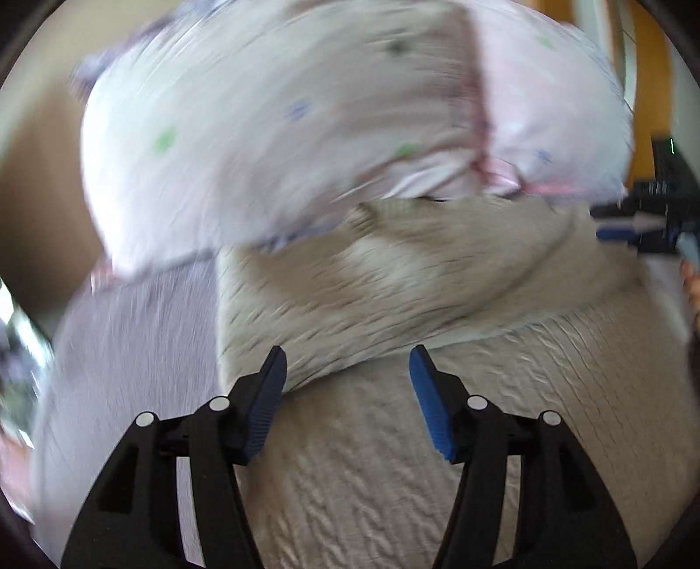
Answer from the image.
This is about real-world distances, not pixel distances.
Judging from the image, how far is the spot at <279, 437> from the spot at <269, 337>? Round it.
8 cm
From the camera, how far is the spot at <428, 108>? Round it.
25 cm
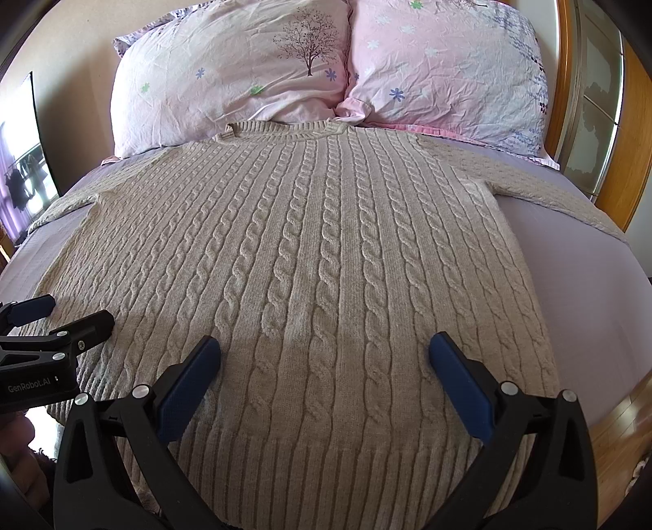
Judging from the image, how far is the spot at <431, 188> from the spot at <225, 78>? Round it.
38 cm
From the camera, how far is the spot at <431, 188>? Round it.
22 cm
